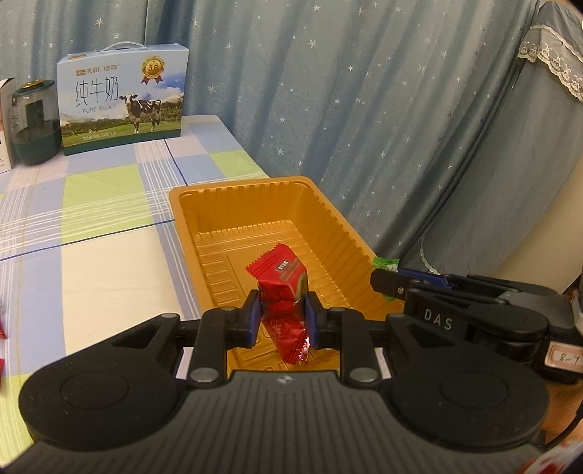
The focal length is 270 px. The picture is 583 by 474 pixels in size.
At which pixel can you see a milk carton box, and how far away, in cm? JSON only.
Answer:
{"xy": [122, 98], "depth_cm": 42.3}

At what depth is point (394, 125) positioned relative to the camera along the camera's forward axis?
35.48 inches

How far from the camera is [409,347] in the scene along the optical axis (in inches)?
2.77

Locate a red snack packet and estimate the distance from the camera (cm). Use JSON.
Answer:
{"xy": [282, 281], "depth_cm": 14.1}

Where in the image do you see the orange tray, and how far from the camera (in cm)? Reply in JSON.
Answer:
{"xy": [262, 190], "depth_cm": 38.6}

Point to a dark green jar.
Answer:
[35, 128]

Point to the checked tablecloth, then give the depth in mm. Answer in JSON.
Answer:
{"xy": [91, 204], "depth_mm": 348}

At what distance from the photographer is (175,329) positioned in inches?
3.41

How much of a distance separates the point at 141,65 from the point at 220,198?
33.6cm

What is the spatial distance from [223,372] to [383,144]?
3.427 feet

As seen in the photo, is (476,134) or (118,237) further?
(476,134)

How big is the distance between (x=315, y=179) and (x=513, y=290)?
0.97 metres

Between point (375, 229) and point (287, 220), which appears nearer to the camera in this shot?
point (287, 220)

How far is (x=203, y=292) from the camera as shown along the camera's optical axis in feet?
0.77

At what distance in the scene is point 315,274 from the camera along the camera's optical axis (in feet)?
1.21

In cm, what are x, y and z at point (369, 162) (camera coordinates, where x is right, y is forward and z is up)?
(33.5, 102.1, 26.8)

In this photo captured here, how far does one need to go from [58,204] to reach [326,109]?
0.78 m

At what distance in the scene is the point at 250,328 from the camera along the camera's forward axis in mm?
96

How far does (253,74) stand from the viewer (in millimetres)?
677

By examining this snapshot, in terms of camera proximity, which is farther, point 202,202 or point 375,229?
point 375,229

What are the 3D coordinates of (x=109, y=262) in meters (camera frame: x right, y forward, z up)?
(-0.221, 0.292, -0.041)

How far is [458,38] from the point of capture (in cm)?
61.9
